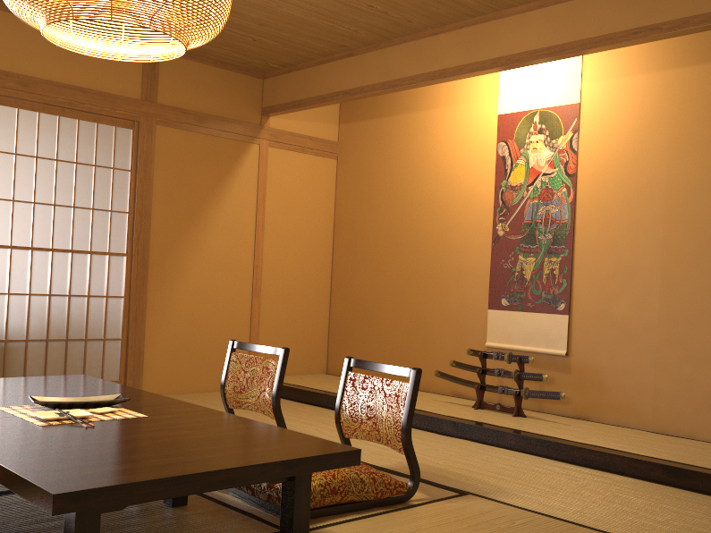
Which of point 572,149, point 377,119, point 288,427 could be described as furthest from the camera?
point 377,119

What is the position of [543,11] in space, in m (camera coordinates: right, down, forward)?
(1.04, -1.41, 4.43)

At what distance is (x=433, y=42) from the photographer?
5003 mm

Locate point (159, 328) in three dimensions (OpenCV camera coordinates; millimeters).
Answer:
(-1411, 448, 5677)

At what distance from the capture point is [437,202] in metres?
5.99

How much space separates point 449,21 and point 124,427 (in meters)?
3.29

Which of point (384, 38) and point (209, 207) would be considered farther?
point (209, 207)

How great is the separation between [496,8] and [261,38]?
5.35 feet

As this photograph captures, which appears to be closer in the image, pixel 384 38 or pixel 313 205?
pixel 384 38

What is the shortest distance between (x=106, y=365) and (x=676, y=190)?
6.43 meters

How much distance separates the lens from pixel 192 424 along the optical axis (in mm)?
2761

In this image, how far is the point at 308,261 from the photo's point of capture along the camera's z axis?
6.64 metres

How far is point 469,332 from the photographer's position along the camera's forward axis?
5.71 metres

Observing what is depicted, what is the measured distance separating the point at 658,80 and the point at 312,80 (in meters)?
2.38

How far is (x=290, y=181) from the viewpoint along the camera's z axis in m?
6.48

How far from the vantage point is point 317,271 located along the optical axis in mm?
6711

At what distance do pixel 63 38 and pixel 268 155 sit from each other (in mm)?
3464

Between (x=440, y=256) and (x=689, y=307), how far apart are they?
6.20ft

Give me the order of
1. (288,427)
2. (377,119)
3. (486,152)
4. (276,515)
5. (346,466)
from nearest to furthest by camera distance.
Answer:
(346,466) → (276,515) → (288,427) → (486,152) → (377,119)

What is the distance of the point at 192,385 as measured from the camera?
5.88 metres

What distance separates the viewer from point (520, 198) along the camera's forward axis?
545cm

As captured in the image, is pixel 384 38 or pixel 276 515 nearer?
pixel 276 515

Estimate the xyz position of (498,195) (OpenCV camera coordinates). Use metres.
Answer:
(1.00, -0.50, 5.58)
